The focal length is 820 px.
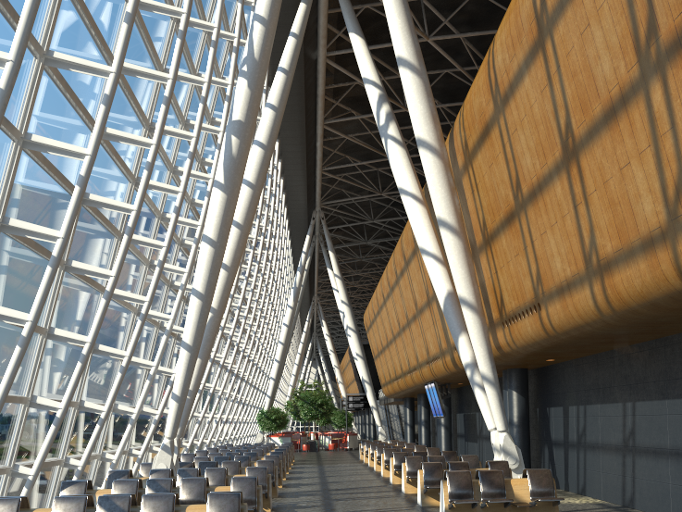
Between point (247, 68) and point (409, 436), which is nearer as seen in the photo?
point (247, 68)

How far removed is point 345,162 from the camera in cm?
4930

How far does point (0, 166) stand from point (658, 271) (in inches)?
319

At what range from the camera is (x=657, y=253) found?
376 inches

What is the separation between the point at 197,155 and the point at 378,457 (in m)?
12.3

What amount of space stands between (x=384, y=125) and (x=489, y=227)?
623cm

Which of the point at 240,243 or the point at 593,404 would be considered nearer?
the point at 593,404

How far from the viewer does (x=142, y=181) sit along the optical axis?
13468 millimetres

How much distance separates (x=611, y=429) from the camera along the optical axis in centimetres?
1582

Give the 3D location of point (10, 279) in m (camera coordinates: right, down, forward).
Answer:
(-4.55, 0.33, 11.36)

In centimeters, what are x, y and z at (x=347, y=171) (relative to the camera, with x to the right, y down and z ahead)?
(40, -505, 5116)

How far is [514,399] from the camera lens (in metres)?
20.9

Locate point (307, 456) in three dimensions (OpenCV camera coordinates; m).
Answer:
(-1.71, 10.21, 40.77)

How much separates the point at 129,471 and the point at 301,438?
3377cm

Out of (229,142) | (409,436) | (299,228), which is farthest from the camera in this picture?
(299,228)

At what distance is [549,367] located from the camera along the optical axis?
2011cm

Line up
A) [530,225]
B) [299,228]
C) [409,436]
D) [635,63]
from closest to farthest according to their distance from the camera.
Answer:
1. [635,63]
2. [530,225]
3. [409,436]
4. [299,228]

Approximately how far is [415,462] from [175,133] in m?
9.13

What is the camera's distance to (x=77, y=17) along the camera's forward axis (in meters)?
12.1

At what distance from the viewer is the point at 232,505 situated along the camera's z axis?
979 centimetres

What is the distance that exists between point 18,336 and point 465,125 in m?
9.19

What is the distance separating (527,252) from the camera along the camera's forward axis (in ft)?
47.1

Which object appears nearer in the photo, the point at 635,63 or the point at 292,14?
the point at 635,63
